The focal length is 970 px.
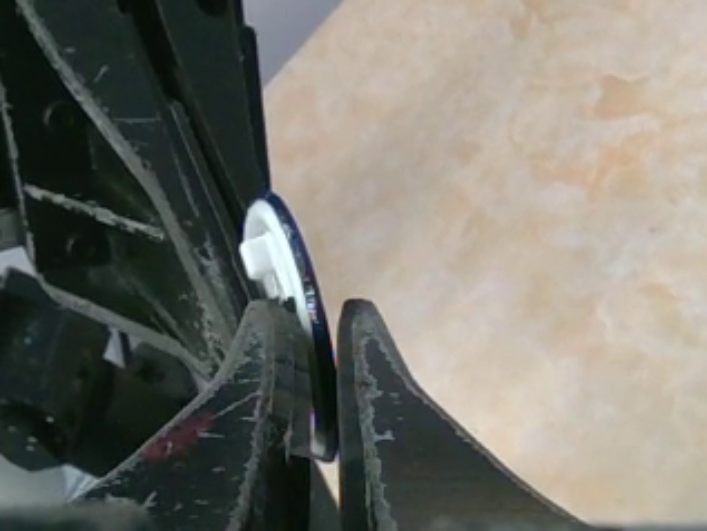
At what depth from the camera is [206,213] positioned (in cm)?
17.2

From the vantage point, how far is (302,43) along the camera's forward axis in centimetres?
82.0

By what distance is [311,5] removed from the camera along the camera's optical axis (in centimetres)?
80.5

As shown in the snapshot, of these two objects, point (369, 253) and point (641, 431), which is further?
point (369, 253)

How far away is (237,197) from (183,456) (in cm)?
9.4

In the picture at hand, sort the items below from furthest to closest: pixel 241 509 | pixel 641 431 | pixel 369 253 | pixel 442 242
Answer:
pixel 369 253, pixel 442 242, pixel 641 431, pixel 241 509

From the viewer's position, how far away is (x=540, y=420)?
42.6cm

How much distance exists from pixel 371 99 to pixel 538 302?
0.25 m

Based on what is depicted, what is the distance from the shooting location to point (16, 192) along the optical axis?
21.7cm

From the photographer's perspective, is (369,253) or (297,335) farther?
(369,253)

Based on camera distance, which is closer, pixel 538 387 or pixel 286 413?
pixel 286 413

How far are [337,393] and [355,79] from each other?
583mm

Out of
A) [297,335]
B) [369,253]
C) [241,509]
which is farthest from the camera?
[369,253]

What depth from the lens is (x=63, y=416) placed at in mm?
511

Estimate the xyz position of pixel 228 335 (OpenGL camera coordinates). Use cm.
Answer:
(-2.1, -1.2, -16.5)

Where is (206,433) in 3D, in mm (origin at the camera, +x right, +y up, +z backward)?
(-14, -16, -93)

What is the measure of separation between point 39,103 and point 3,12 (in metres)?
0.02

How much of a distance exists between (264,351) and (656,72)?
41.6 cm

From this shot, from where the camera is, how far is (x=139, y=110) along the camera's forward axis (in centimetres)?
17.7

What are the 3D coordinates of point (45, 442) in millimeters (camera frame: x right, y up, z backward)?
(-161, -92, -514)

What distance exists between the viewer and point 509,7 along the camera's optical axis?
59.7 cm

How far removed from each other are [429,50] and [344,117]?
0.248 ft

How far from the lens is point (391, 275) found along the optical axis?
1.782 feet
